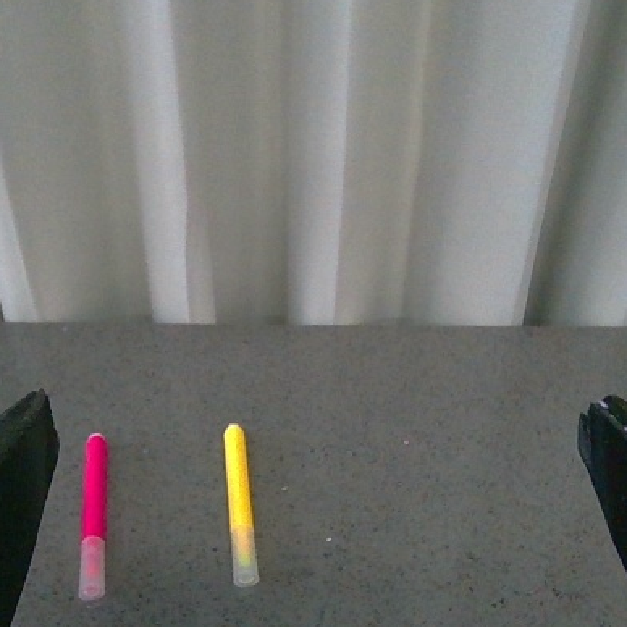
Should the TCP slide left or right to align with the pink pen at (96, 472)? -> Pretty sure it's left.
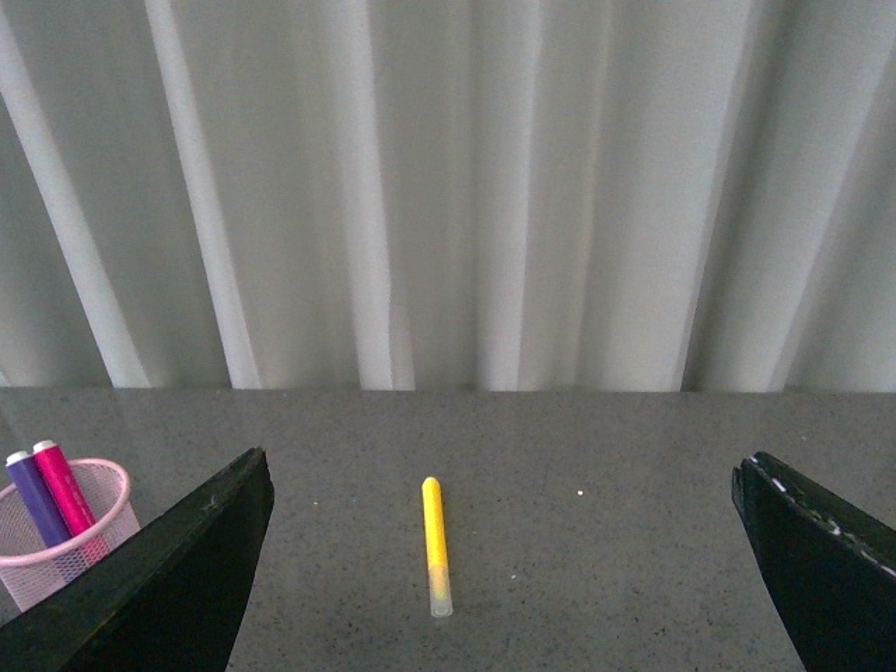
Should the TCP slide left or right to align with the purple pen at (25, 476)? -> Pretty sure it's left.
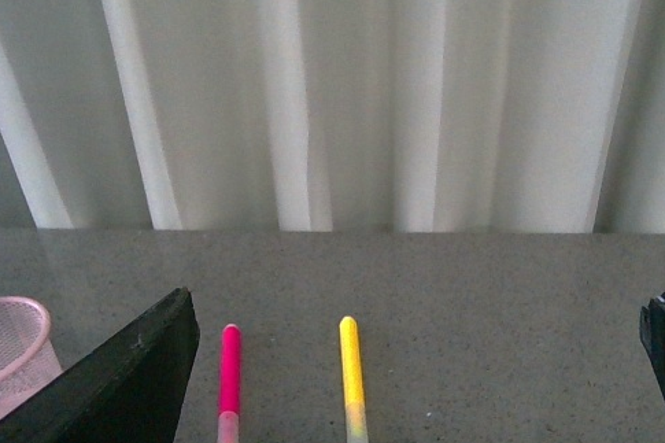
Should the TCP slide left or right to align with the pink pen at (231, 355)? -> Pretty sure it's left.
